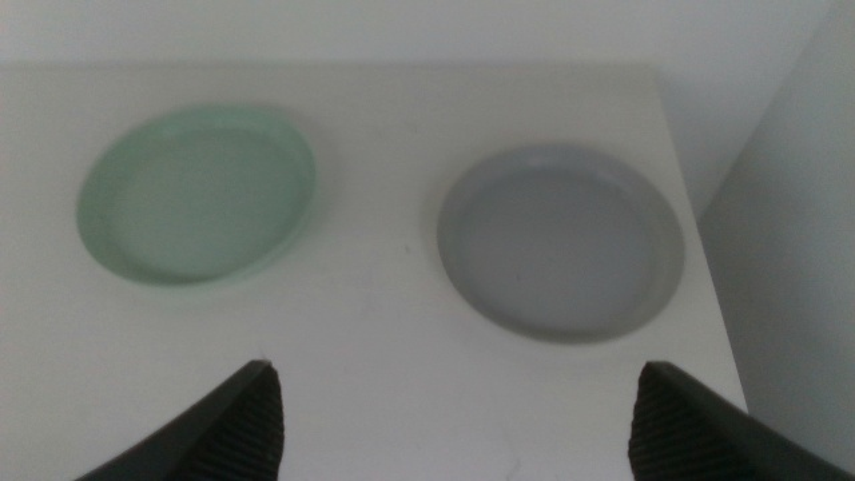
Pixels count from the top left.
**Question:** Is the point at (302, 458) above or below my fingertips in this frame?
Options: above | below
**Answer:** below

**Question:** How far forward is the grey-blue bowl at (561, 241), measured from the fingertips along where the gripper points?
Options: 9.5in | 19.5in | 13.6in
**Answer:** 13.6in

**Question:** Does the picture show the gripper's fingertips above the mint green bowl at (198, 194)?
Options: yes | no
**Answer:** no

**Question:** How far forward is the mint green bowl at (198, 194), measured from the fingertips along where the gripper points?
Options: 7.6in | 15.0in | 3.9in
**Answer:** 15.0in

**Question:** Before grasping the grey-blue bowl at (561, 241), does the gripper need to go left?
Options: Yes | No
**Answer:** No

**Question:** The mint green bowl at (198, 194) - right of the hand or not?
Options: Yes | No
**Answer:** No

